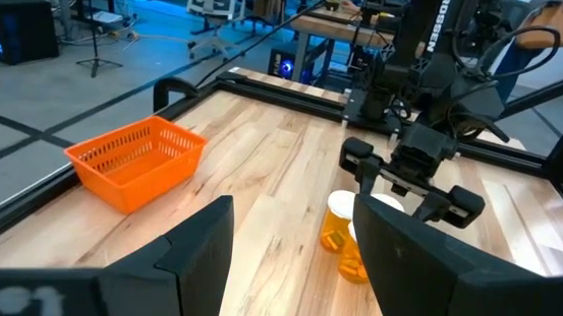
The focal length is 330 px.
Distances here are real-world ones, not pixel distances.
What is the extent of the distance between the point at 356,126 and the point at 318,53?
1.872 meters

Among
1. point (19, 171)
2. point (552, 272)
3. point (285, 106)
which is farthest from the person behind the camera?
point (19, 171)

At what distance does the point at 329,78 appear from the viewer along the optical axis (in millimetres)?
2821

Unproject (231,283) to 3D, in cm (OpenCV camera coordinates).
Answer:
(-5.2, 13.1, 34.1)

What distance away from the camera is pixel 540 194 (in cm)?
61.4

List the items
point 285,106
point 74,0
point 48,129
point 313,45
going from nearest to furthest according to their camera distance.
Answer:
point 285,106 → point 48,129 → point 313,45 → point 74,0

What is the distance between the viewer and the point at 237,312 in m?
0.317

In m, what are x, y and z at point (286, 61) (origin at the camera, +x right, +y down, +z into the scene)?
(0.035, -0.716, 2.430)

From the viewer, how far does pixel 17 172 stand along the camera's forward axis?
156.9cm

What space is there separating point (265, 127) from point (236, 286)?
369 mm

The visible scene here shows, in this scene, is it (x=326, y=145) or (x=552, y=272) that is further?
(x=326, y=145)

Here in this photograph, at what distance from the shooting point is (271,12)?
11.566 ft

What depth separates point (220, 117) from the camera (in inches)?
25.81

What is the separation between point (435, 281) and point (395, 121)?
702 mm

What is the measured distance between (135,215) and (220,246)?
353 millimetres

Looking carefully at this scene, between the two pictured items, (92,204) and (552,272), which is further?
(552,272)

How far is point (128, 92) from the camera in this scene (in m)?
2.494

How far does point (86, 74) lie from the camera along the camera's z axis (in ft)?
8.684

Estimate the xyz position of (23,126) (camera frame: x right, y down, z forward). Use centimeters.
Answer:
(-155.1, -19.0, 189.6)

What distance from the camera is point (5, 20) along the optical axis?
2.384 metres

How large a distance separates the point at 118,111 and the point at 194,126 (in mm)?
1919

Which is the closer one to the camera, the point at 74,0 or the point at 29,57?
the point at 29,57

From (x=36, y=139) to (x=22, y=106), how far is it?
18.34 inches
